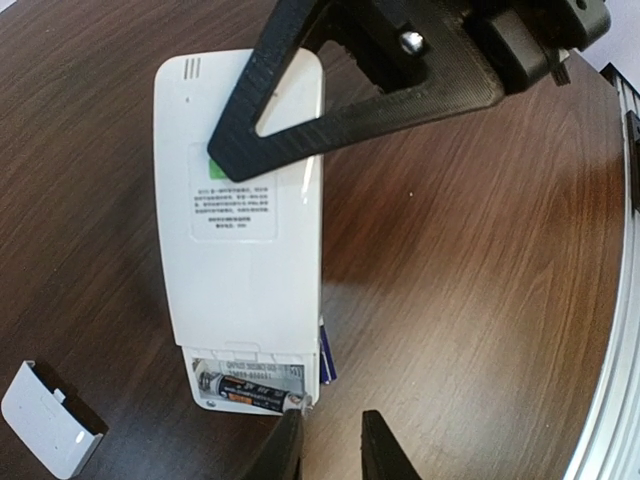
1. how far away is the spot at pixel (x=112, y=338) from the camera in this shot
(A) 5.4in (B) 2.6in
A
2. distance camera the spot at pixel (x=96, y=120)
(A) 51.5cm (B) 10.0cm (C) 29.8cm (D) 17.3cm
D
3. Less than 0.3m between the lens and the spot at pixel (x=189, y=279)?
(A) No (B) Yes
B
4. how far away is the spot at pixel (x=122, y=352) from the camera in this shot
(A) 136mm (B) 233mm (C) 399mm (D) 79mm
A
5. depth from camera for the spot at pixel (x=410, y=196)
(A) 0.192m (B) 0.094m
A
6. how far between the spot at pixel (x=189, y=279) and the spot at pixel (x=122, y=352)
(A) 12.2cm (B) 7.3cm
B
